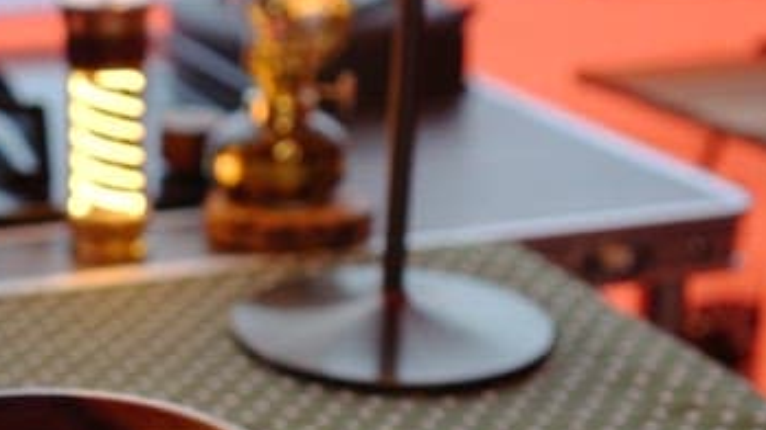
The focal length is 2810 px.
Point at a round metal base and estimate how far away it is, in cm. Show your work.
Pixel: (396, 334)
Edge pixels: (233, 323), (554, 336)
Span in the image = √((554 − 233)² + (336 − 323)²) = 321 px
Physical span ≈ 14.1 cm
Distance = focal length × physical span ÷ span in the image = 2810 × 14.1 ÷ 321 = 123.4 cm
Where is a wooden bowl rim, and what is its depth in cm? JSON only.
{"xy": [132, 400], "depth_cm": 95.3}
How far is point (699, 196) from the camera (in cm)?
146.2
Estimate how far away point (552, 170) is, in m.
1.524
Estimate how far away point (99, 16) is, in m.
1.336
